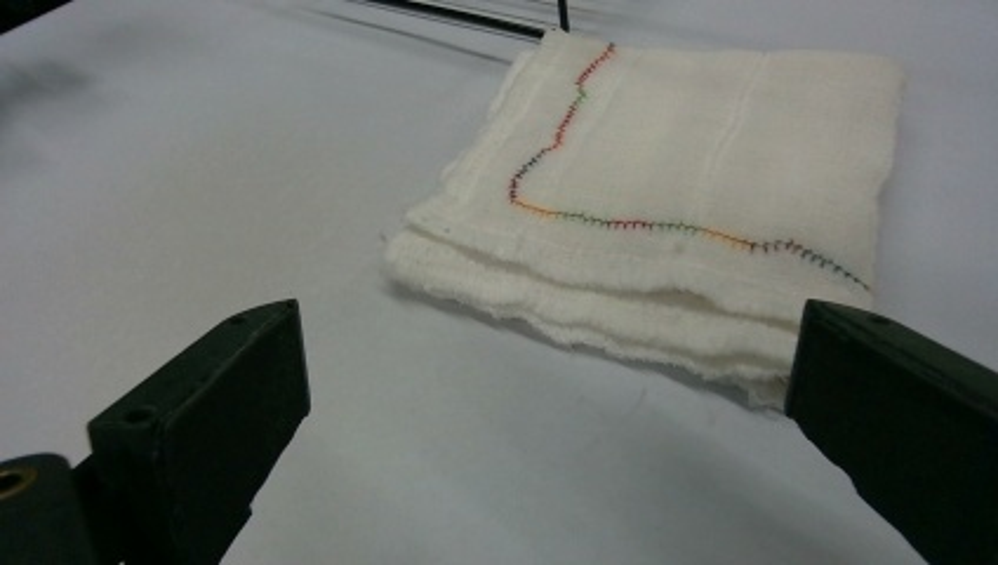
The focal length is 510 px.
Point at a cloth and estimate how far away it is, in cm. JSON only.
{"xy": [653, 208], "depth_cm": 16.0}
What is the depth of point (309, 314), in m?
0.183
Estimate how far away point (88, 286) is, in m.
0.215
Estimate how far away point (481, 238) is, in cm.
16.5
